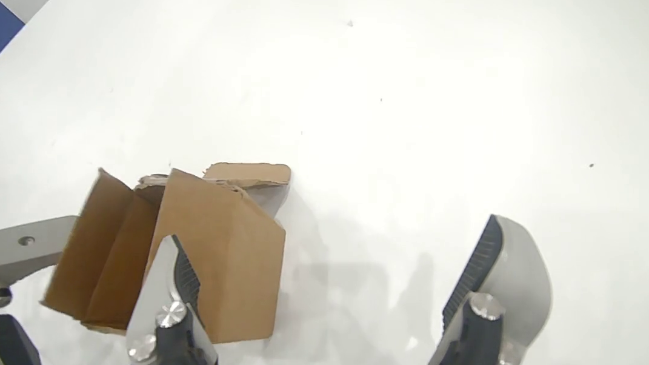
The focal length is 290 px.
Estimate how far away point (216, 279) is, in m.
0.144
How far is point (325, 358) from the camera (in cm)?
19.7
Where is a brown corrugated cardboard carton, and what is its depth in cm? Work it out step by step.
Location: (234, 246)
Edges: (70, 235), (281, 257)
Apparent size = √((281 − 70)² + (257 − 235)²) = 212 px
Physical size ≈ 12.8 cm
Depth = focal length × physical size / apparent size = 290 × 12.8 / 212 = 17.5 cm
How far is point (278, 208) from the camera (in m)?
0.240
